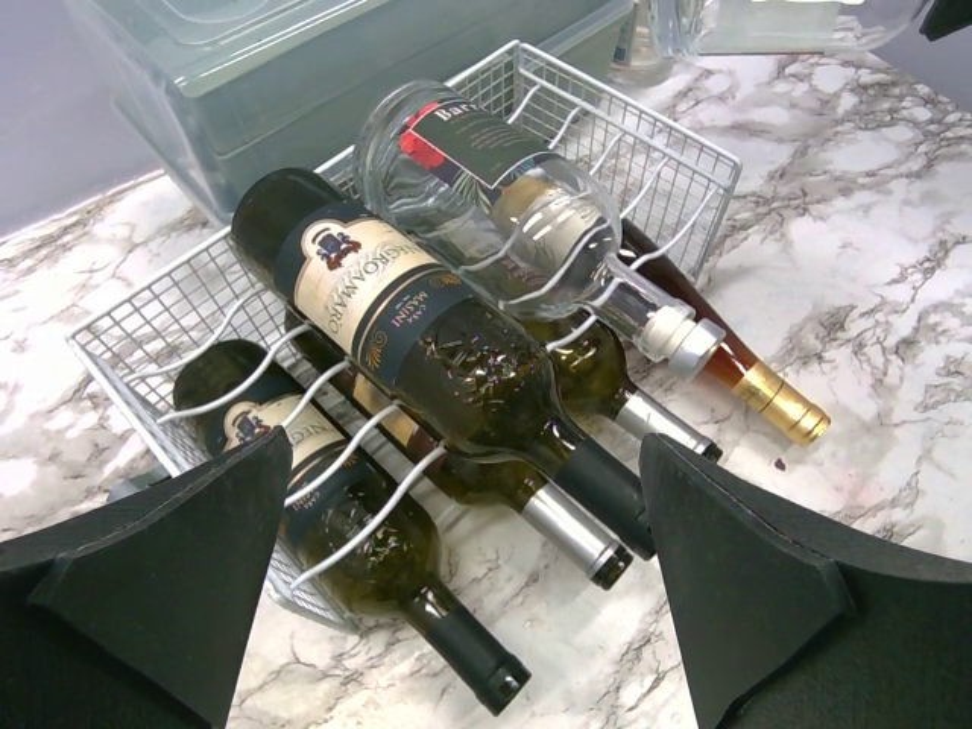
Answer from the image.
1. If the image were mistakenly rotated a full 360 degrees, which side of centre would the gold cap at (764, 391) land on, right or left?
Right
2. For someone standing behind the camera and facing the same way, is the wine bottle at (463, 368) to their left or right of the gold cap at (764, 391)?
Left
